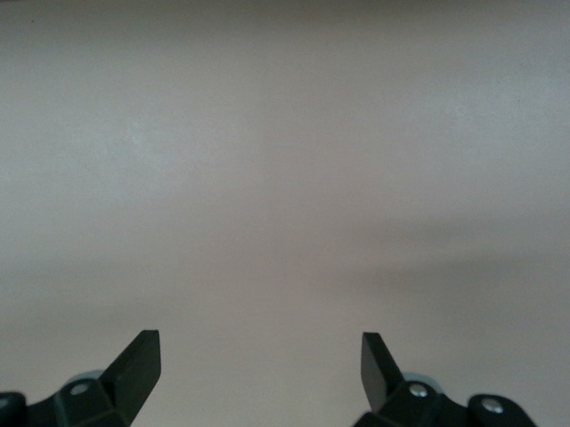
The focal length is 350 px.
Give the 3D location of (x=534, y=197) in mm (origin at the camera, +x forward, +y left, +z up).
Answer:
(520, -377, 26)

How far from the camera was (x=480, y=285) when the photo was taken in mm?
539

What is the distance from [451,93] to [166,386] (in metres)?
0.65

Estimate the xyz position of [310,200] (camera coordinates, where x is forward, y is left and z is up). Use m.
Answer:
(0.530, -0.035, 0.022)

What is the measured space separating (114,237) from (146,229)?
0.179 feet

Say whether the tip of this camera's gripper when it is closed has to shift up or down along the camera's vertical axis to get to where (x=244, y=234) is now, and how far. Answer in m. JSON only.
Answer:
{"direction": "up", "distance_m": 0.029}

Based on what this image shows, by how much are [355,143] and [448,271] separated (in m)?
0.25

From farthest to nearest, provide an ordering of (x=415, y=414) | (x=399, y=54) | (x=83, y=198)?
1. (x=83, y=198)
2. (x=399, y=54)
3. (x=415, y=414)

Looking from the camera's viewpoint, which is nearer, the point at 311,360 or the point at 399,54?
the point at 399,54

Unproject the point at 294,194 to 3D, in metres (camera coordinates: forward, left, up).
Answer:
(0.529, -0.011, 0.031)

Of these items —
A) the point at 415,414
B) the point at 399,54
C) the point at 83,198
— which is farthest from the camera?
the point at 83,198

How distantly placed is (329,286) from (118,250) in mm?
340

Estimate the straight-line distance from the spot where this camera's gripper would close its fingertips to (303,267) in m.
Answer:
0.38

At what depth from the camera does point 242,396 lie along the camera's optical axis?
22.57 inches

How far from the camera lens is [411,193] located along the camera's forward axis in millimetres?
525

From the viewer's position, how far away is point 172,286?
1.812ft

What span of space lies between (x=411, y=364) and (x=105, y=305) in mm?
508

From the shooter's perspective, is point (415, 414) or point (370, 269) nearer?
point (415, 414)

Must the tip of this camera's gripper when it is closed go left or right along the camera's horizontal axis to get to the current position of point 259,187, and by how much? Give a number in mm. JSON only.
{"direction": "left", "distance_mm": 31}

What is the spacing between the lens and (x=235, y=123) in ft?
1.70

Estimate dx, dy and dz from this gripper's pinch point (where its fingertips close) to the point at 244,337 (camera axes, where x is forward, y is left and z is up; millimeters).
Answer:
(397, 59, -140)

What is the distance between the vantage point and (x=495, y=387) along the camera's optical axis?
0.56m

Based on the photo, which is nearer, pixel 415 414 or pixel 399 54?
pixel 415 414

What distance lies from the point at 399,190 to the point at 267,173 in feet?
0.66

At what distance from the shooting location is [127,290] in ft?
1.82

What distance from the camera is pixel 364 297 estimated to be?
21.53 inches

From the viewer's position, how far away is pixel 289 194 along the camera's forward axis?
0.53 m
